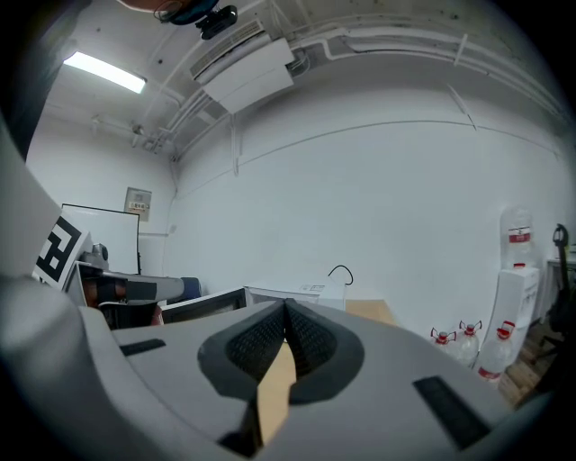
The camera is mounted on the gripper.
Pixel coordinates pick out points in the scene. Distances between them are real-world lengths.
Distance between the spot at (x=186, y=254) and the spot at (x=400, y=176) please
No need to be exact. 251 centimeters
For this image, is the spot at (x=258, y=195) less than 80 centimeters away from the camera? (Y/N) N
Please report the distance between the lens and the spot at (x=293, y=211). No need to be exact. 105 centimeters
Let me know the depth of the spot at (x=400, y=176). No need to be exact. 74 centimeters
